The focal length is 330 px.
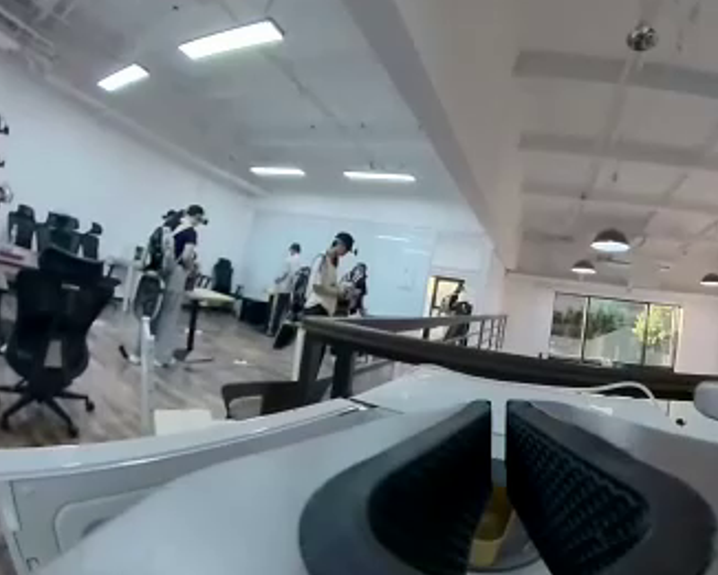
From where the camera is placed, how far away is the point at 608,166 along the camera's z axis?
3.73 meters

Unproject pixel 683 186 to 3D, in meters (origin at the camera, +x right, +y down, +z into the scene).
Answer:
(4.911, -1.508, 3.318)

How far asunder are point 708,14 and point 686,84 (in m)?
0.88

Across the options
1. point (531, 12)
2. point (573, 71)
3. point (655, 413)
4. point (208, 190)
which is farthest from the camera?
point (208, 190)

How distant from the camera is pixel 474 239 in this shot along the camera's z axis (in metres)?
5.23

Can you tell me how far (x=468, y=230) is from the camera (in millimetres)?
5277

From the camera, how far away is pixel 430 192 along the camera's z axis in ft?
18.06

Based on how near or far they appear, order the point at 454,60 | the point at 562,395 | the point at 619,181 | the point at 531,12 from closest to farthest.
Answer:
the point at 562,395 < the point at 454,60 < the point at 531,12 < the point at 619,181

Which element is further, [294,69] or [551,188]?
[551,188]

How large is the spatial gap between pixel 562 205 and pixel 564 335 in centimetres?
235.4

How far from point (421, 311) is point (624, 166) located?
157.48 inches

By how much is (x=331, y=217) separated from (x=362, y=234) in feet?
2.24

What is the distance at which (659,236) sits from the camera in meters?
4.24

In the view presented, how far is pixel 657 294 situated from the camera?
4175 mm

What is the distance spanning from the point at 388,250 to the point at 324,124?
2417 mm

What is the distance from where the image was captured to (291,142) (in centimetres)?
634.4

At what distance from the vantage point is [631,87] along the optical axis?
7.343 feet

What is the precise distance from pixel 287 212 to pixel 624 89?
19.299 feet

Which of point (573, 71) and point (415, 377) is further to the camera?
point (573, 71)

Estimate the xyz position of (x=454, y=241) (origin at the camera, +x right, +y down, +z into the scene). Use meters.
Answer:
(1.551, -0.759, 5.360)

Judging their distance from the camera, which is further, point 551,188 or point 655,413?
point 551,188

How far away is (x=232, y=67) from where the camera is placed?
14.212 ft

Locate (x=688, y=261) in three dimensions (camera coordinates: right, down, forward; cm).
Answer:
(589.5, -29.5, 408.0)
